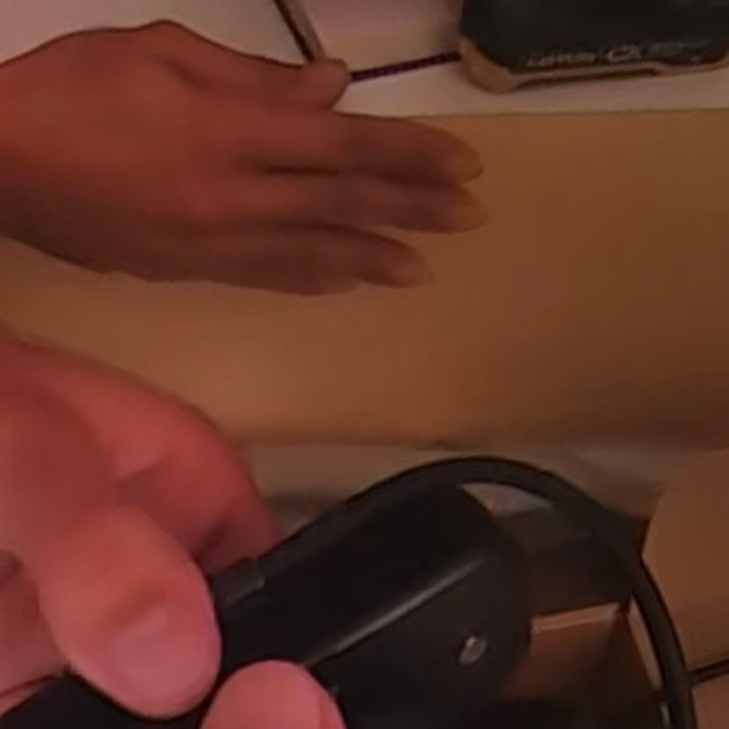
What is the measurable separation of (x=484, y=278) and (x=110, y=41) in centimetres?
17.7

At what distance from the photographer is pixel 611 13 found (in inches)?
16.33

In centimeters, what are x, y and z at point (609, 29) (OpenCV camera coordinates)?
(8.9, -12.2, 41.7)

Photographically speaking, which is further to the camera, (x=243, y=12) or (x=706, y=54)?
(x=243, y=12)

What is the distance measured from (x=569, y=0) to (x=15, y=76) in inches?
7.69

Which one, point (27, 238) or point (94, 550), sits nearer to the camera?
point (94, 550)

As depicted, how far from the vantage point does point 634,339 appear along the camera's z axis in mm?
507

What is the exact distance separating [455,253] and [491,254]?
0.015m

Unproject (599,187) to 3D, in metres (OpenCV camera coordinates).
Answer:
(0.092, -0.069, 0.452)

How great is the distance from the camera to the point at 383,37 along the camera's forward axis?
45.9 centimetres

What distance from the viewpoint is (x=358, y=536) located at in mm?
215

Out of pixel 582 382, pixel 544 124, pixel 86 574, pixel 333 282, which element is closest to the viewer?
pixel 86 574

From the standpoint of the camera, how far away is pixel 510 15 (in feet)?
1.364

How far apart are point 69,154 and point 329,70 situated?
0.317 ft

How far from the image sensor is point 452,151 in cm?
42.6

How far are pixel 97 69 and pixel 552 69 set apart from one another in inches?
6.46

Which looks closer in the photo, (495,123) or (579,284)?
(495,123)

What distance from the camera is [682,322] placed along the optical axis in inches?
19.71

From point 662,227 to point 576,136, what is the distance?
0.198 feet

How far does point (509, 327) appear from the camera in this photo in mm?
502

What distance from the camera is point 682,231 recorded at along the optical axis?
46.9 centimetres

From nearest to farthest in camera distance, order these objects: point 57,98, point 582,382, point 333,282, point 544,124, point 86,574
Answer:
point 86,574 → point 57,98 → point 544,124 → point 333,282 → point 582,382

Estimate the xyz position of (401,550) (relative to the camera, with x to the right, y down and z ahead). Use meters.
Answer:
(0.007, 0.034, 0.215)
